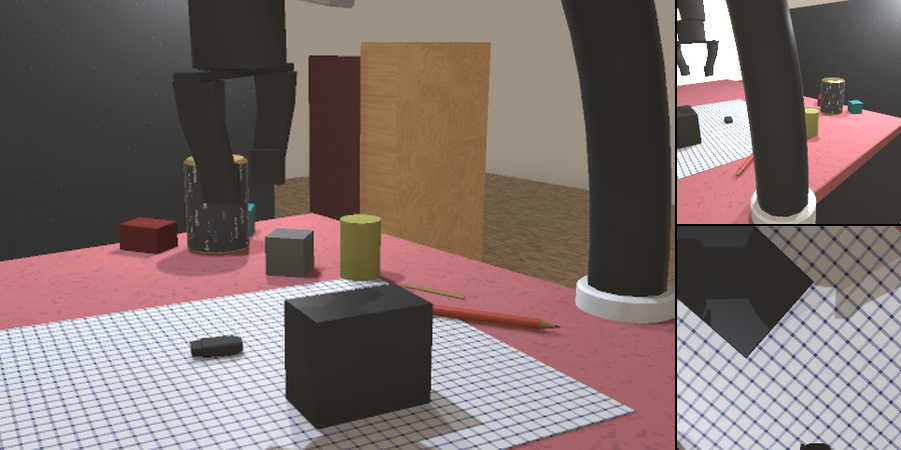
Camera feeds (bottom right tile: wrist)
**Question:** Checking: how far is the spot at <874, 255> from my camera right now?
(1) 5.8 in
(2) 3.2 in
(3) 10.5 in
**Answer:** 3

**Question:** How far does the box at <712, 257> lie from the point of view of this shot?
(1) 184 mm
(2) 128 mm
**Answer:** 1

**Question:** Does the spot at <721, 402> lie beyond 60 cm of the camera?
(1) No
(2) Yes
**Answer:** 1

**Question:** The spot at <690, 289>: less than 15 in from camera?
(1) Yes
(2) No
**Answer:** 1

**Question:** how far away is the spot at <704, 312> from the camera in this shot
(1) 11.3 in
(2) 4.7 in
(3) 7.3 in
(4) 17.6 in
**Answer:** 3

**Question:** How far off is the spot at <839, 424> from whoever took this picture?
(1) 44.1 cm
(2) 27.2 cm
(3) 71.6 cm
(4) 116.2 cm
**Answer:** 2

